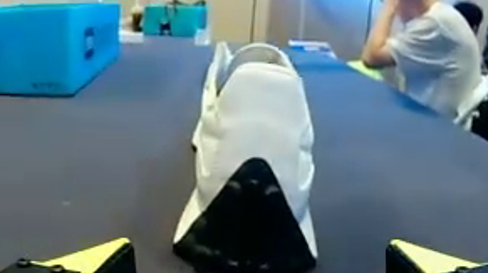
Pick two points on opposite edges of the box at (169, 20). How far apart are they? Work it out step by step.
Actual size ≈ 34.6 cm
Edge pixels: (143, 20), (207, 20)
Apparent size = 207 − 143 = 64 px
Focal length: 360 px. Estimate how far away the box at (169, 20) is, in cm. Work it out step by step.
Depth = focal length × actual size ÷ apparent size = 360 × 34.6 ÷ 64 = 194.6 cm
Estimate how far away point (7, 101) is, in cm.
44.6
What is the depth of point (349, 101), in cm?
63.2
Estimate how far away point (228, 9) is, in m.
2.46
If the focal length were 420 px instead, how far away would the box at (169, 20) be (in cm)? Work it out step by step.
Depth = focal length × actual size ÷ apparent size = 420 × 34.6 ÷ 64 = 227.1 cm
